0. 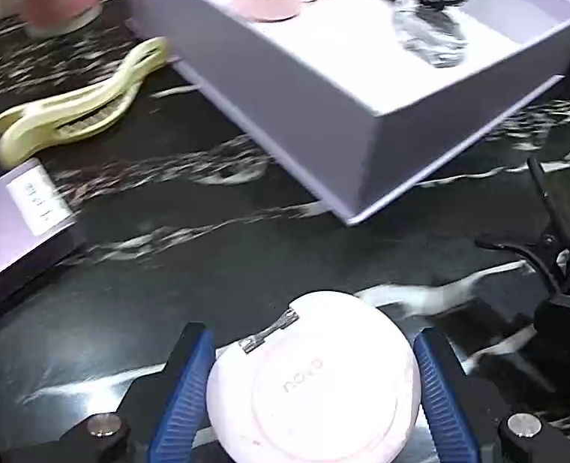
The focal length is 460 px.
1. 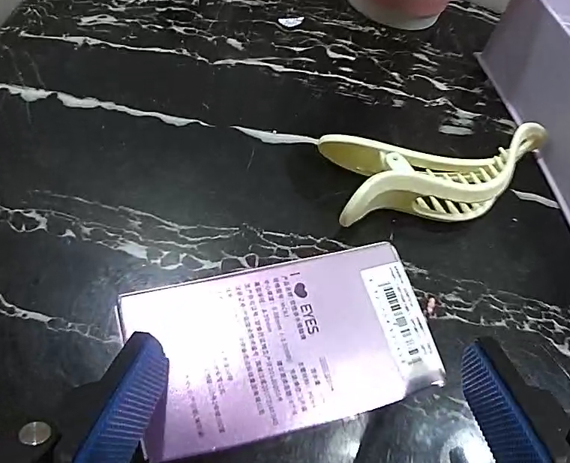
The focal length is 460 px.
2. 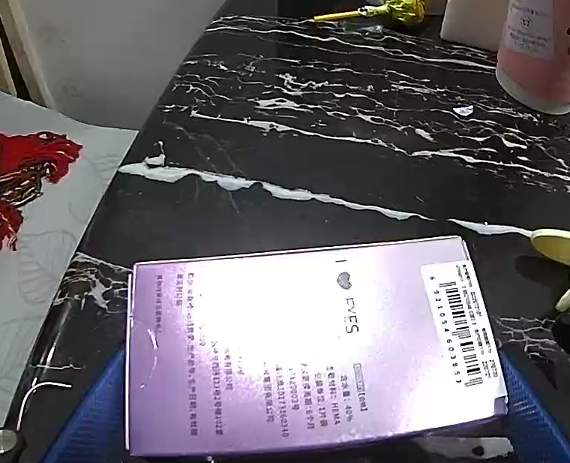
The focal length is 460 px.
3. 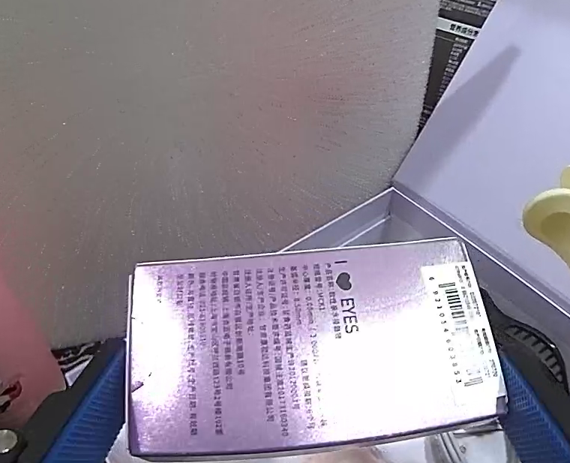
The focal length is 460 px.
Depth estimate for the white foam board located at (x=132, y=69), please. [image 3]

18.1cm.

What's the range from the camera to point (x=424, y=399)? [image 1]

14.1cm.

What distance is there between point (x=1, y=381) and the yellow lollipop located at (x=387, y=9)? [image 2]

51.2cm.

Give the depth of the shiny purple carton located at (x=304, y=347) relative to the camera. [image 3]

10.5cm.

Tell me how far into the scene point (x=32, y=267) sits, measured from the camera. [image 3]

22.5cm.

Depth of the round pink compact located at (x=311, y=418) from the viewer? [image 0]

10.2cm.

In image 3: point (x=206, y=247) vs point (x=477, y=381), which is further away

Point (x=206, y=247).

